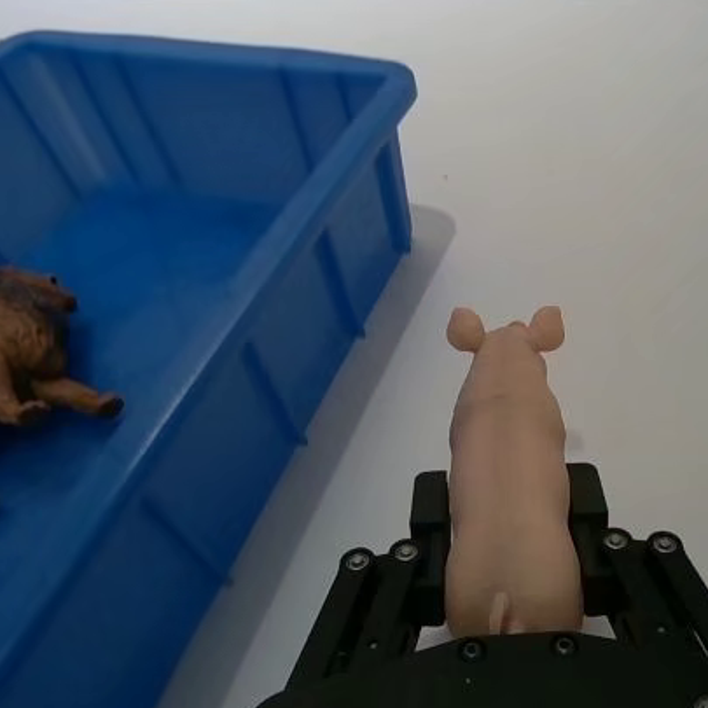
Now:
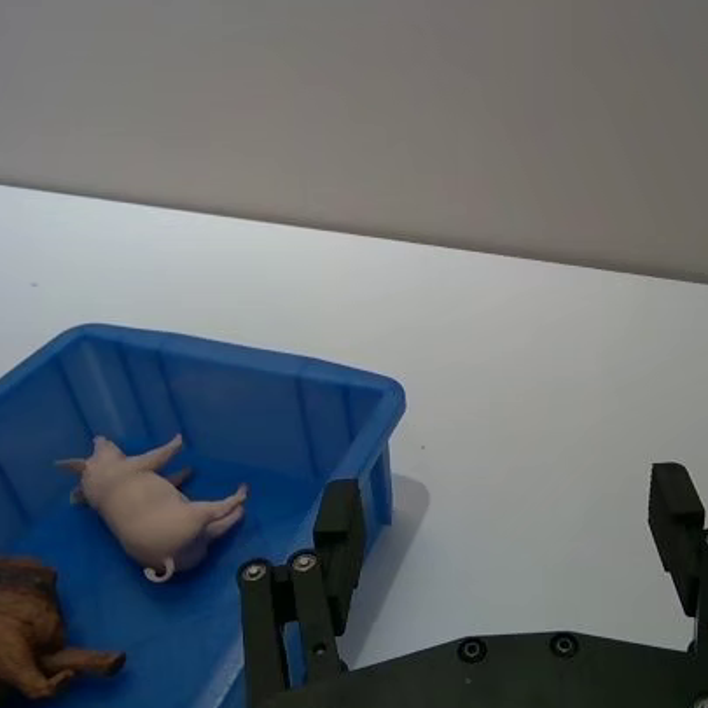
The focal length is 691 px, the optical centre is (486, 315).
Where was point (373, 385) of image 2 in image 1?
[373, 70]
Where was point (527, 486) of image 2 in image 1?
[568, 212]
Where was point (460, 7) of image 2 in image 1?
out of view
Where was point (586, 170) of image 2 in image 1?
out of view
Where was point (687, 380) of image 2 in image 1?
out of view
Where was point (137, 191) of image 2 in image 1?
out of view
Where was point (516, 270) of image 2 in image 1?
out of view
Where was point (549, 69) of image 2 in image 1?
out of view
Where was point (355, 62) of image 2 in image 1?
out of view
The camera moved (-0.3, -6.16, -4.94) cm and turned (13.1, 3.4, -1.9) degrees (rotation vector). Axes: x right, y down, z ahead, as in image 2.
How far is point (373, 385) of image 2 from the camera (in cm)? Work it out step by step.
Match in image 1: (373, 70)
Lens distortion: small
Without the rotation = (373, 70) rotated by (-13.1, -3.4, 1.9) degrees = (343, 232)
Shift in y = 232 - 385 = -153 px
Pixels from centre = 232 - 315 = -83 px
Depth = (focal length · move down - pixels from centre · move ahead) / shift = (691 · (-6.16) - (-83) · (-4.94)) / (-153) = (-4256.56 - 410.02) / (-153) = -4666.58 / (-153) = 30.5 cm
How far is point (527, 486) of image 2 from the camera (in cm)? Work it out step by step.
Match in image 1: (568, 212)
Lens distortion: small
Without the rotation = (568, 212) rotated by (-13.1, -3.4, 1.9) degrees = (527, 373)
Shift in y = 373 - 486 = -113 px
Pixels from centre = 373 - 315 = 58 px
Depth = (focal length · move down - pixels from centre · move ahead) / shift = (691 · (-6.16) - 58 · (-4.94)) / (-113) = (-4256.56 - (-286.52)) / (-113) = -3970.04 / (-113) = 35.1 cm
